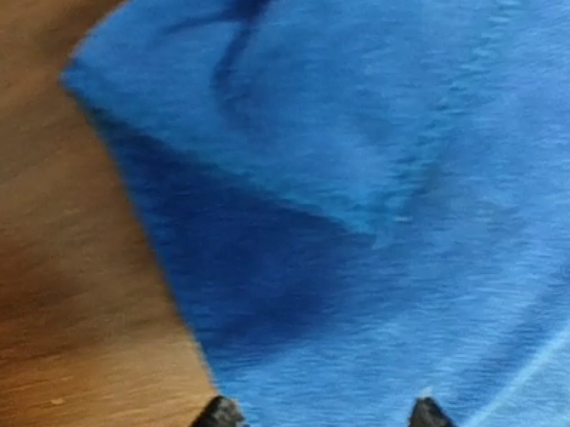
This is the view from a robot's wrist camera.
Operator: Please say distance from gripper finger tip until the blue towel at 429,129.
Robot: roughly 7.0 cm
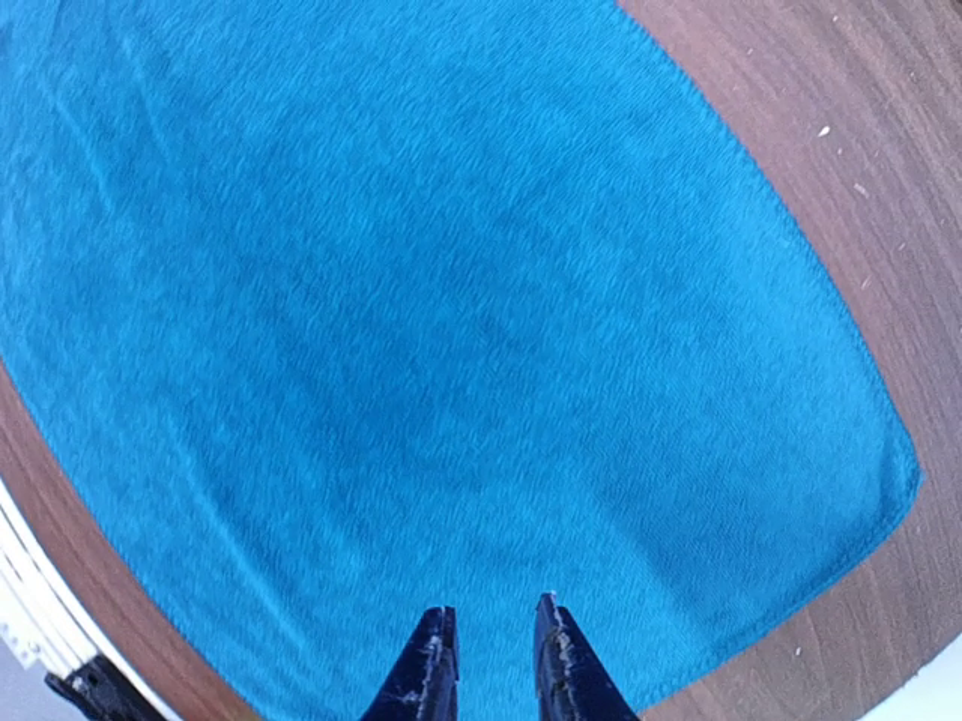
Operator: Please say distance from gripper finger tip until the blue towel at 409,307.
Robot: roughly 9.3 cm
